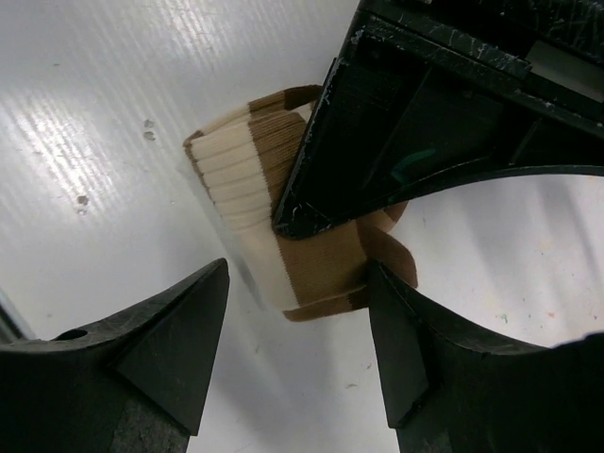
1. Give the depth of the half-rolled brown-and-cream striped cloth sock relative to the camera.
15 cm
